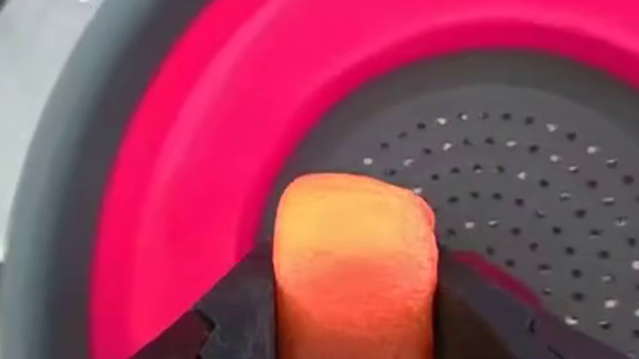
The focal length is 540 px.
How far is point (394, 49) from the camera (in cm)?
15.1
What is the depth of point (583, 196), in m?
0.160
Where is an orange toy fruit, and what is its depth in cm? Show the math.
Pixel: (354, 256)
Endpoints: (277, 289), (434, 289)
Apparent size = 434 - 277 = 157 px
True size ≈ 2.5 cm
Distance from the camera = focal length × true size / apparent size = 540 × 2.5 / 157 = 8.6 cm
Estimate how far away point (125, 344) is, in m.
0.121
